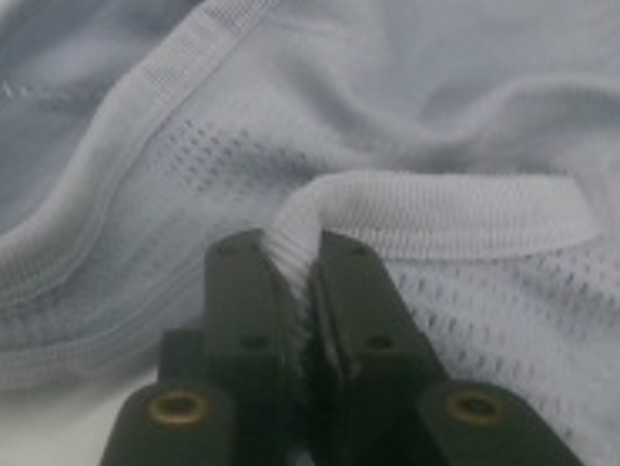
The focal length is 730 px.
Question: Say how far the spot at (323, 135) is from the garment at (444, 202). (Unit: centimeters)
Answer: 3.8

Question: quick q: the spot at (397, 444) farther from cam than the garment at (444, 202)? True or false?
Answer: False

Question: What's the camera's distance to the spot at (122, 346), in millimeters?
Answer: 154

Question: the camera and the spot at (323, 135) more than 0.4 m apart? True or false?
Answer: False

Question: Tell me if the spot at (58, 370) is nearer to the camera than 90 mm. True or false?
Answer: False

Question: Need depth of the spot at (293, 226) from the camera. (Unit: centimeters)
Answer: 12.6

